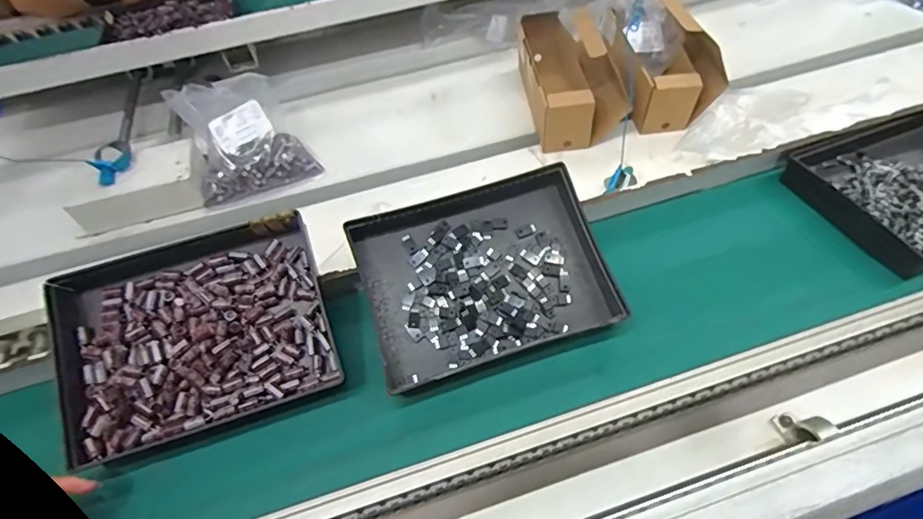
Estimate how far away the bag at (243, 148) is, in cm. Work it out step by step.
Edges: (222, 81), (265, 191)
True size ≈ 19.1 cm
Apparent size = √((265 − 222)² + (191 − 81)²) = 118 px
Focal length ≈ 490 px
Depth = focal length × true size ÷ apparent size = 490 × 19.1 ÷ 118 = 79.3 cm
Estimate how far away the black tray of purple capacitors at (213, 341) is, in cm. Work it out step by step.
Edges: (55, 377), (323, 304)
True size ≈ 24.8 cm
Apparent size = √((323 − 55)² + (377 − 304)²) = 278 px
Depth = focal length × true size ÷ apparent size = 490 × 24.8 ÷ 278 = 43.7 cm
